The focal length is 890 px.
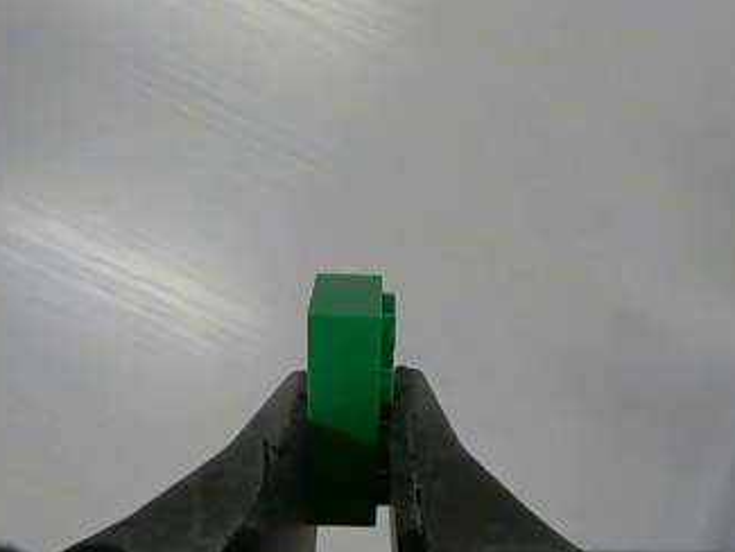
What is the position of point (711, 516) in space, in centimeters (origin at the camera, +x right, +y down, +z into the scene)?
(12.0, 8.4, 30.6)

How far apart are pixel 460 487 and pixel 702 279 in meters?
0.227

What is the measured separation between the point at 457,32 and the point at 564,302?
0.321 ft

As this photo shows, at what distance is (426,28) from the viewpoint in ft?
0.980

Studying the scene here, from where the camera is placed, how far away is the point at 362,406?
127mm

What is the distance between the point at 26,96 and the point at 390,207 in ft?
0.465

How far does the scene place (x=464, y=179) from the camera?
0.304m

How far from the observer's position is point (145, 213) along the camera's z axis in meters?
0.328

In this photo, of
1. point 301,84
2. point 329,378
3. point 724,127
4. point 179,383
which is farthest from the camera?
point 179,383

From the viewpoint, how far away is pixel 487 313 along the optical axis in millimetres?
310

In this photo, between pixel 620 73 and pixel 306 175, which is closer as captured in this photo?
pixel 620 73

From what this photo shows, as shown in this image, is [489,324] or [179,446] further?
[179,446]

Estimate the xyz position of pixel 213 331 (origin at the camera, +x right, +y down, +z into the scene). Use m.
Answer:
(-0.057, 0.020, 0.330)

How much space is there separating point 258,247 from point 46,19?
0.372 ft

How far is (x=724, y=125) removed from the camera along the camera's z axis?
28.5 centimetres

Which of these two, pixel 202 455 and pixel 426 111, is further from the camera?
pixel 202 455

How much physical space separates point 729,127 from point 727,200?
23 mm

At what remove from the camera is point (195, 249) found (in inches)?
12.85

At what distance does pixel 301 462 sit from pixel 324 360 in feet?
0.053

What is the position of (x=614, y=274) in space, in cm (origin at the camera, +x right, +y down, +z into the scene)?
(8.3, 0.0, 29.9)

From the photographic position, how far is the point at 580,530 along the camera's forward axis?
0.315m

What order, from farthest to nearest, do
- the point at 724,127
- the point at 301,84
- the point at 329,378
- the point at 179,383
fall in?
the point at 179,383
the point at 301,84
the point at 724,127
the point at 329,378

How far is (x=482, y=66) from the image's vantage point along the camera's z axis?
29.7 cm
